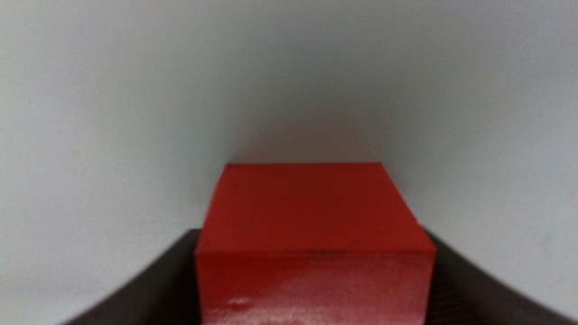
nearest pick (the spot at pixel column 480, row 195, the red cube at column 311, row 236) ... The red cube at column 311, row 236.
viewer distance to the spot at pixel column 56, row 78 ... 12 centimetres.
the spot at pixel column 259, row 59 depth (from camera) ... 12 centimetres.
the spot at pixel column 526, row 72 camera depth ... 12 centimetres.
the spot at pixel column 368, row 270 depth ... 9 centimetres.
the spot at pixel column 489, row 60 camera depth ... 12 centimetres.
